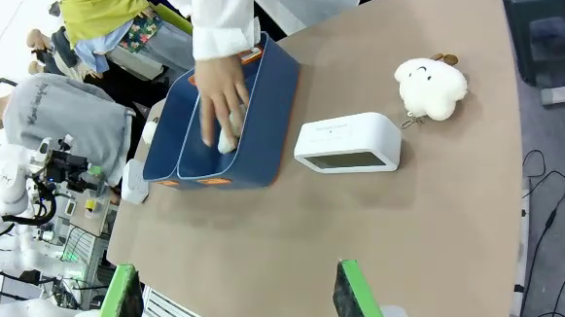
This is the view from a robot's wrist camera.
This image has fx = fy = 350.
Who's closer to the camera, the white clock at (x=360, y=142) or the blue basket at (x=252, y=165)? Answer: The white clock is in front.
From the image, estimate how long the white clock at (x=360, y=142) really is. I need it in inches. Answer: Around 5.5 in, longest side.
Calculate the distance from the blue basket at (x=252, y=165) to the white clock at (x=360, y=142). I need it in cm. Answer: They're about 20.9 cm apart.
